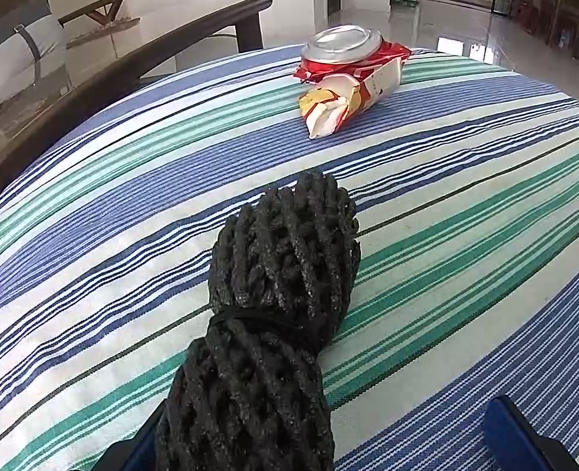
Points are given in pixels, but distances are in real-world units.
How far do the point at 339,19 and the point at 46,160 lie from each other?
3.156 meters

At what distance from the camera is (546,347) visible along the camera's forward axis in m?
0.111

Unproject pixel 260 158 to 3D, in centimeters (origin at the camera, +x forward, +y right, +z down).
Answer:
(22.0, -1.8, -4.8)

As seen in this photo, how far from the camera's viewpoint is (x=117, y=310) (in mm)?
147

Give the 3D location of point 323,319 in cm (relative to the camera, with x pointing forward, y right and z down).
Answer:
(10.2, 1.0, 2.4)

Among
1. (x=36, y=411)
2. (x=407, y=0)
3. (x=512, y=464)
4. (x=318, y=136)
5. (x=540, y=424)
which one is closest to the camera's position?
(x=512, y=464)

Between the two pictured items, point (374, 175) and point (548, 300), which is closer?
point (548, 300)

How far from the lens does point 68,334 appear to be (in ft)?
0.461

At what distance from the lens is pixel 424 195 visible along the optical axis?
0.597 ft

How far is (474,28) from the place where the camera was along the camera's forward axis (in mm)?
2838

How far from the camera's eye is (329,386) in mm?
113

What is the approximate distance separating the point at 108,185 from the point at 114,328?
0.124 m

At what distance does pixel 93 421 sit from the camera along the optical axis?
0.110 m

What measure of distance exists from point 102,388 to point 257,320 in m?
0.078

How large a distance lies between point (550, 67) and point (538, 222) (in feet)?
10.104

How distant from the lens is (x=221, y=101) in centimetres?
30.0

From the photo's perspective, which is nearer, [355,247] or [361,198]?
[355,247]
